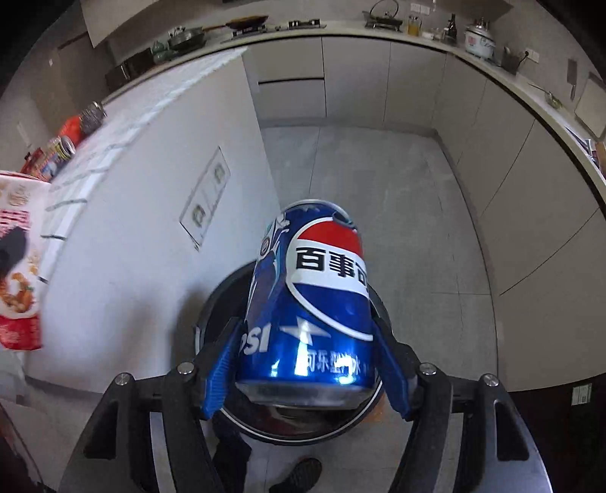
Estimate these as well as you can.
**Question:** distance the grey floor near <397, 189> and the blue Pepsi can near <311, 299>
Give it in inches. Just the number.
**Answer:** 50.9

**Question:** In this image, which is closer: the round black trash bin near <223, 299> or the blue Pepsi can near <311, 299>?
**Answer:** blue Pepsi can

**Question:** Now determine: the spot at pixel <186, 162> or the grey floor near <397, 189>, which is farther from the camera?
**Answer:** grey floor near <397, 189>

